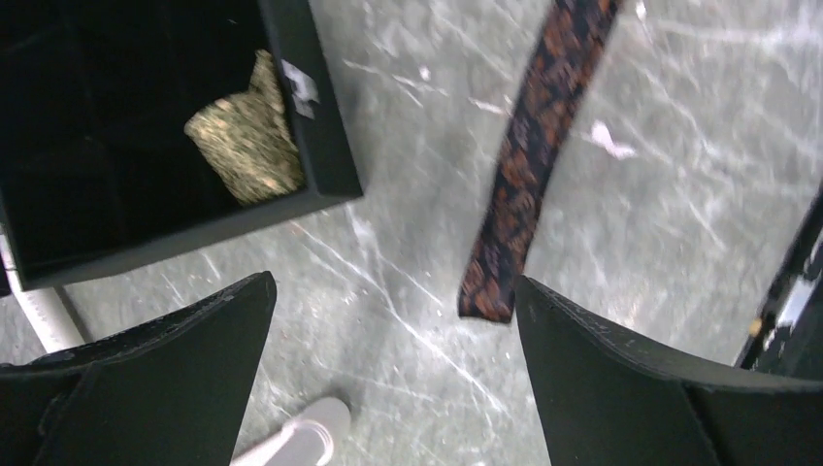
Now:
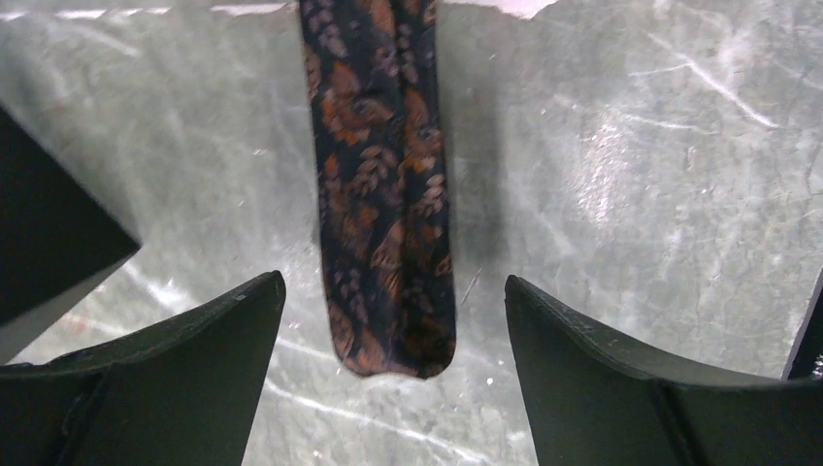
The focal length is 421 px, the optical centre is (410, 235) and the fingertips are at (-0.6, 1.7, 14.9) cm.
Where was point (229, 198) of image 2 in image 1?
[429, 189]
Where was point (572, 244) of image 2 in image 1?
[605, 276]
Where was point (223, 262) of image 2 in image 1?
[405, 222]
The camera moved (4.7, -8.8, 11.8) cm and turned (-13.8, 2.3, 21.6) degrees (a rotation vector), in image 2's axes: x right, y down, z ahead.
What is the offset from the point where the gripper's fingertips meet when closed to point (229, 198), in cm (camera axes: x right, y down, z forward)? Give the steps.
Same point in image 1: (429, 189)
Lens distortion: small
With the camera's turn undone = (429, 189) rotated by (13.8, -2.3, -21.6) degrees = (374, 83)
Shift in x = 374 - 229 = 145 px
Pixels from centre = 374 - 410 = -36 px
Depth = (focal length * move right - pixels from centre * move ahead) / shift = (421 * 4.7 - (-36) * 11.8) / 145 = (1978.7 - (-424.8)) / 145 = 2403.5 / 145 = 16.6 cm
Right of the camera = (x - centre x) * depth / focal length = (229 - 410) * 16.6 / 421 = -7.1 cm
Down from the camera = (y - centre y) * depth / focal length = (198 - 235) * 16.6 / 421 = -1.5 cm
From the fingertips = (right, down, depth) - fingertips = (-7.1, -1.5, 16.6) - (-0.6, 1.7, 14.9) = (-6.5, -3.2, 1.7) cm
Between the fingers? no
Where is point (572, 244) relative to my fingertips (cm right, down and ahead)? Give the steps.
Same point in image 1: (605, 276)
Lens distortion: small
With the camera's turn undone = (605, 276) rotated by (13.8, -2.3, -21.6) degrees = (572, 104)
Shift in y = 104 - 244 = -140 px
Pixels from centre = 104 - 235 = -131 px
Depth = (focal length * move down - pixels from centre * move ahead) / shift = (421 * (-8.8) - (-131) * 11.8) / (-140) = (-3704.8 - (-1545.8)) / (-140) = -2159 / (-140) = 15.4 cm
Right of the camera = (x - centre x) * depth / focal length = (572 - 410) * 15.4 / 421 = 5.9 cm
Down from the camera = (y - centre y) * depth / focal length = (244 - 235) * 15.4 / 421 = 0.3 cm
From the fingertips = (right, down, depth) - fingertips = (5.9, 0.3, 15.4) - (-0.6, 1.7, 14.9) = (6.5, -1.4, 0.5) cm
Between the fingers? no
